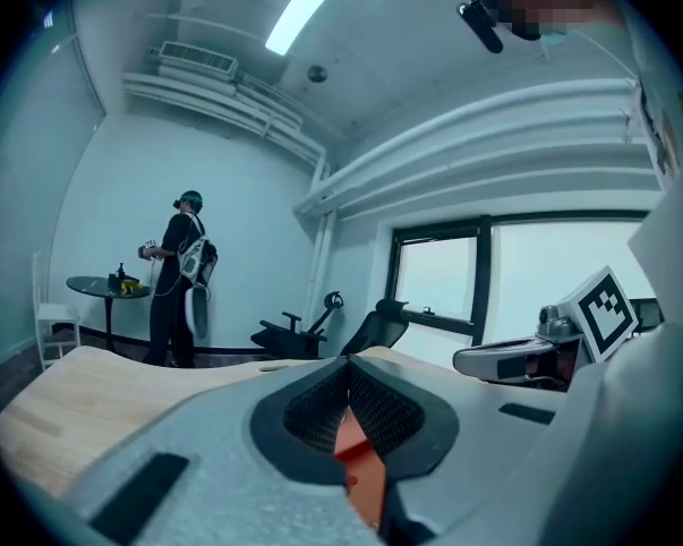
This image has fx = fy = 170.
How much distance separates the camera from pixel <412, 331>? (Unit: centimeters) Approximately 148 centimetres
How far from the camera would you say pixel <239, 151> is? (Unit: centimeters) Approximately 168 centimetres
Which is closest to the camera between pixel <293, 210> and pixel <476, 365>? Pixel <476, 365>
Compute the norm of the vector from pixel <239, 151> to pixel <394, 242>. (Unit: centimeters) Approximately 219 centimetres
Let me know the depth of pixel <326, 301>. (Unit: centimeters) Approximately 151 centimetres
